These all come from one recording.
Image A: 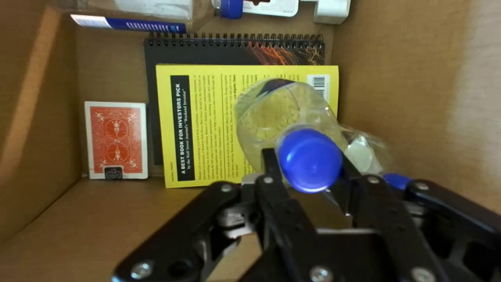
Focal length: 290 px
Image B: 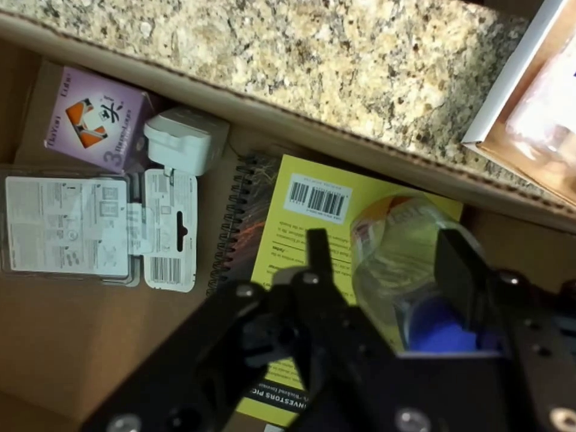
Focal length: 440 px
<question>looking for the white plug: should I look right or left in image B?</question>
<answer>left</answer>
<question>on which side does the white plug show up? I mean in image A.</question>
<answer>right</answer>
